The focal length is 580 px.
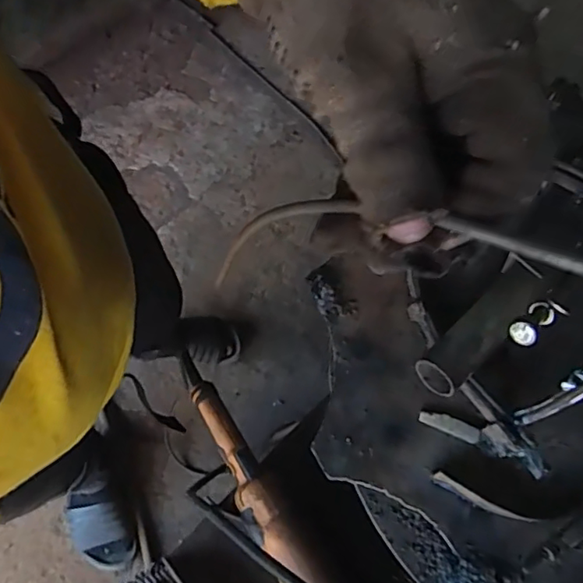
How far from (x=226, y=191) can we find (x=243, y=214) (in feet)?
0.264

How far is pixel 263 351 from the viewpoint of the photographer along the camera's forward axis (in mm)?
1294

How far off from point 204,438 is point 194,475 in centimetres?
7.5

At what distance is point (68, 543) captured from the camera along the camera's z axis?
109.7 centimetres

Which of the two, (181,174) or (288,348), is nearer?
(288,348)

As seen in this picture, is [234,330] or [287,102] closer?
[234,330]

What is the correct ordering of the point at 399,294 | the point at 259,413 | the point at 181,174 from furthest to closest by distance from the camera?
the point at 181,174 → the point at 259,413 → the point at 399,294

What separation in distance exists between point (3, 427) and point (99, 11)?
5.316 ft

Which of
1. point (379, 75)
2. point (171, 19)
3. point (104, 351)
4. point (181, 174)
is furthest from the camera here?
point (171, 19)

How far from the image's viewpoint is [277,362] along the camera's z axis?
1.284 m

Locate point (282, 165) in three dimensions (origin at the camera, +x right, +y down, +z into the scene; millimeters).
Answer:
(-23, -322, 1481)

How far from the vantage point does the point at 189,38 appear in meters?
1.590

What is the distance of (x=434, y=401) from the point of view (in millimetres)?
428

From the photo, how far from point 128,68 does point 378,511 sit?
4.722 feet

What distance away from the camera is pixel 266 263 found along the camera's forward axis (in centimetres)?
135.9

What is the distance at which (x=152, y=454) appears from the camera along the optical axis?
1.188m

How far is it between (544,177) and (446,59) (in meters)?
0.256

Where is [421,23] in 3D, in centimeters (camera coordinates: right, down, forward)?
(4.0, -8.2, 17.8)

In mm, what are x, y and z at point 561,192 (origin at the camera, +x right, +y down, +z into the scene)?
(187, -68, 401)

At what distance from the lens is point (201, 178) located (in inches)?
57.09

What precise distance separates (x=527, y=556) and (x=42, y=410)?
330 mm

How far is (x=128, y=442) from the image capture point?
1.185m

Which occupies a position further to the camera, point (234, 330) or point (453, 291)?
point (234, 330)
